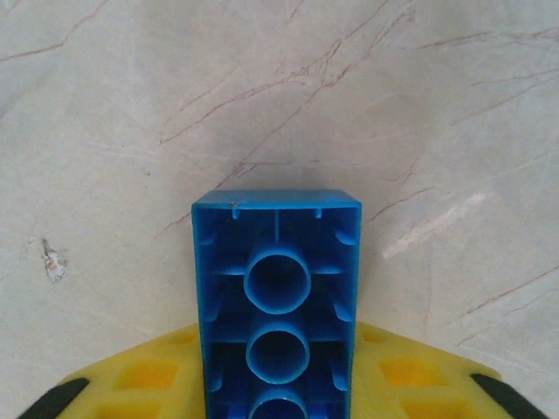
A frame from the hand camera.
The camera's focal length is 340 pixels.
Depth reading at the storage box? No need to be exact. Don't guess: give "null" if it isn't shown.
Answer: null
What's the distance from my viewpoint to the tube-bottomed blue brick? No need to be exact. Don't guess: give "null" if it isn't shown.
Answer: approximately 8 centimetres
